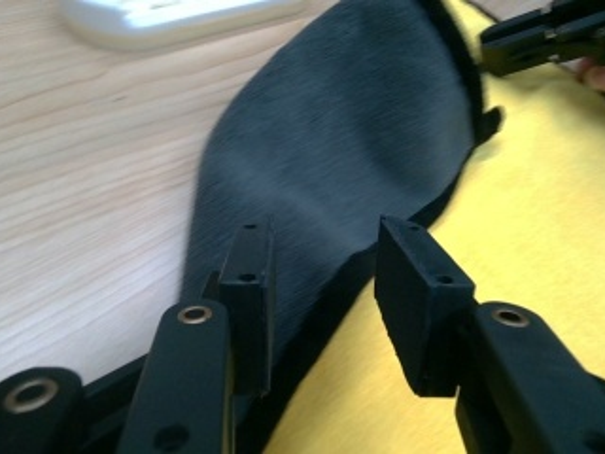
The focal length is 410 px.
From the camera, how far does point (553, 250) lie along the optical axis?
0.206 meters

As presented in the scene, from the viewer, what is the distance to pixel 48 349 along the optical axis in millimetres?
130

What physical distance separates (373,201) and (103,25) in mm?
163

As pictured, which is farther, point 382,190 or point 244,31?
point 244,31

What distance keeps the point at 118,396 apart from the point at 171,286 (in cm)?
9.0

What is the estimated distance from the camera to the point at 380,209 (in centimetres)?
18.9

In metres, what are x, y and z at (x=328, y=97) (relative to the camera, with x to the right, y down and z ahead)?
(0.012, -0.064, 0.203)

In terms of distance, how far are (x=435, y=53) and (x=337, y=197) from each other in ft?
0.310

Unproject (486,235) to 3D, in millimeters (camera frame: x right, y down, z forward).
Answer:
(90, 4, 202)

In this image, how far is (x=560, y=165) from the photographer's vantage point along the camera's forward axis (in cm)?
24.4

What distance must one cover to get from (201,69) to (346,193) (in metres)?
0.112

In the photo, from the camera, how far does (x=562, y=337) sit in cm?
17.9

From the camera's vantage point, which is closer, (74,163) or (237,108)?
(74,163)

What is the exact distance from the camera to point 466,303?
7.5 cm

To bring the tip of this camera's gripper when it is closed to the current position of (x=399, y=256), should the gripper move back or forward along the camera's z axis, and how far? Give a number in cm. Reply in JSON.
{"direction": "back", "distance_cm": 2.4}

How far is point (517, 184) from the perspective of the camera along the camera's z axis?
0.228 m

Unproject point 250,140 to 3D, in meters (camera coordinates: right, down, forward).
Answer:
(-0.024, -0.039, 0.185)

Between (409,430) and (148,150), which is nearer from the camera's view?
(409,430)

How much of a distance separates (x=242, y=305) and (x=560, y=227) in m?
0.201

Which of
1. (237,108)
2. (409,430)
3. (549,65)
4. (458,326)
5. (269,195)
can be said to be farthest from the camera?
(549,65)

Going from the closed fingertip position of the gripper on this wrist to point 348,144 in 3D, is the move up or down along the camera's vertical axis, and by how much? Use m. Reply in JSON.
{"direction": "up", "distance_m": 0.047}

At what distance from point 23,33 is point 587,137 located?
335 millimetres

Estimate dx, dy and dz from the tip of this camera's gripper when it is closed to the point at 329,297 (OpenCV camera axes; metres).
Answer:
(0.004, 0.017, 0.030)

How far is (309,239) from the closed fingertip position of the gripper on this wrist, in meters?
0.047

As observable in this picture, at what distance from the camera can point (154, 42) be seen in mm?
223

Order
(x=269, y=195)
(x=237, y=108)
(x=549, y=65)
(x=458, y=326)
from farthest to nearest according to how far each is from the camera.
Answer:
(x=549, y=65)
(x=237, y=108)
(x=269, y=195)
(x=458, y=326)

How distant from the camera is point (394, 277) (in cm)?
9.3
